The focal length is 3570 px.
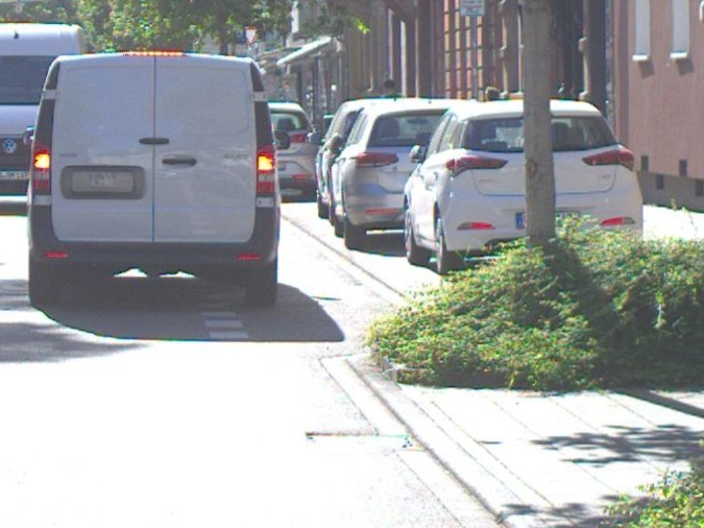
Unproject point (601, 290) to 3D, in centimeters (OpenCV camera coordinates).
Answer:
(138, 14, 2002)

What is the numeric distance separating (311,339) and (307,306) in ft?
10.1

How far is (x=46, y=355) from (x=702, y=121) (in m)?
23.1

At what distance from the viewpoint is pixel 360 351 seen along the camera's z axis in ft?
75.1

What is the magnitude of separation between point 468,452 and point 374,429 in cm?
122

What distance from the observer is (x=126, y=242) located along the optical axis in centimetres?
2593

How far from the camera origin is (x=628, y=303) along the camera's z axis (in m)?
19.7

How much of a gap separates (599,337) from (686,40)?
26133mm

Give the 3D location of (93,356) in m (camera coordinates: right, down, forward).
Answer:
(-1.60, 0.57, 22.09)

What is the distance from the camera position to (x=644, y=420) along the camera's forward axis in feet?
58.0

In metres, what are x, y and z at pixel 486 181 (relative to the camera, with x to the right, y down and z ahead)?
(1.12, -0.69, 29.93)

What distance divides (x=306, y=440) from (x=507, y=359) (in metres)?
2.94

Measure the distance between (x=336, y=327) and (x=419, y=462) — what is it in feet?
30.5

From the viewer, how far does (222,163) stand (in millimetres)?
25947

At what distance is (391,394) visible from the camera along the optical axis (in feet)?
64.5

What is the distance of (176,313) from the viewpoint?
26212 mm

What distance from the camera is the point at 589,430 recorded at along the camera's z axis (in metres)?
17.2

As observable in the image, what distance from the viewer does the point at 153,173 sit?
25926 mm
